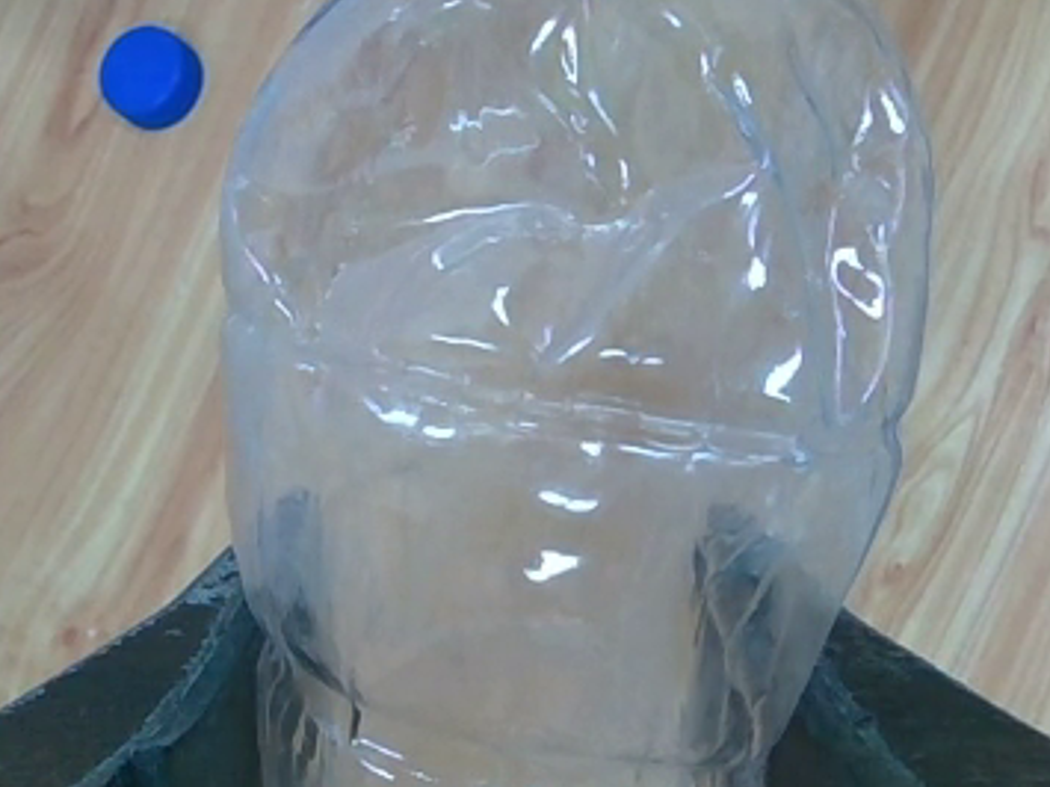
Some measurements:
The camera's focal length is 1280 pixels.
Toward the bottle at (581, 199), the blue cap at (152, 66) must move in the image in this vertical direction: down.
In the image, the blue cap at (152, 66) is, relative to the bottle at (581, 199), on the left.
